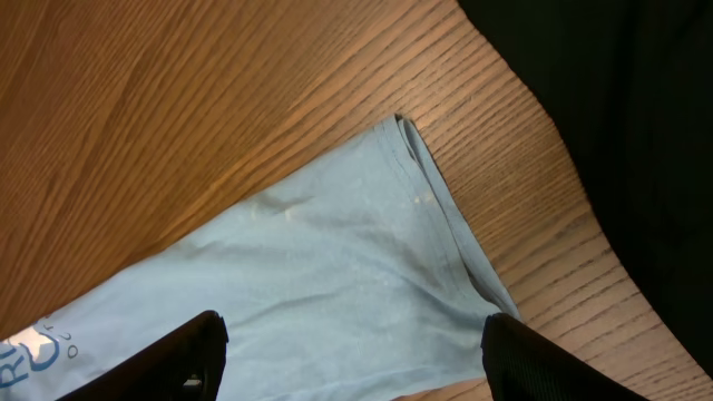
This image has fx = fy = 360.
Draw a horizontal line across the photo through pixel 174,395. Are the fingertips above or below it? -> Above.
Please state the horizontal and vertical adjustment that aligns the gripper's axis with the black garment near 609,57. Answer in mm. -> Right 134 millimeters, up 61 millimeters.
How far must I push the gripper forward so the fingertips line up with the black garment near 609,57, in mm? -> 132 millimeters.
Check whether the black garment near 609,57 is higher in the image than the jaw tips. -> Yes.
